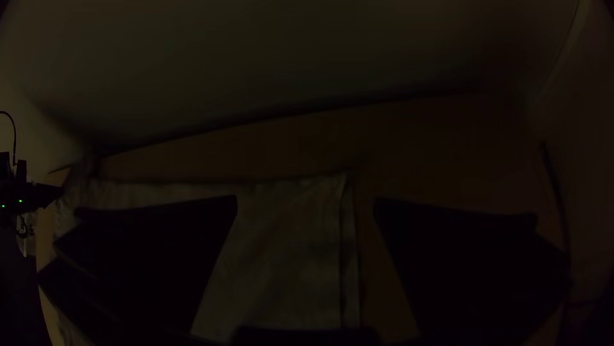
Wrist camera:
Let me check the distance from the point at (249, 285) to the point at (399, 113). Report lengths in centimeters.
Answer:
About 22.7 cm, straight-line.
Let me check the distance from the point at (413, 167) to the point at (430, 113). Report lengths in centimeters.
Answer:
About 7.3 cm, straight-line.
Let me check the distance from the point at (408, 107) to the point at (252, 227). Report lengths in centimeters.
Answer:
About 20.4 cm, straight-line.
Need depth of the point at (413, 167) from the camera. Report lengths in centimeters.
Answer:
That's 19.3 cm.
I need to know which is nearer the camera, the point at (249, 285) or the point at (252, 227).
Answer:
The point at (249, 285), by the look of it.
Please report the distance between the lens and the point at (316, 93). Report lengths in centimeters.
Answer:
I'd say 26.0 cm.
Estimate the camera's range to the point at (408, 107). Report lengths in centimeters.
Answer:
Maybe 22.5 cm.
I want to know how far the point at (399, 113) is from the camera. Report lengths in centimeters.
Answer:
I'd say 22.3 cm.
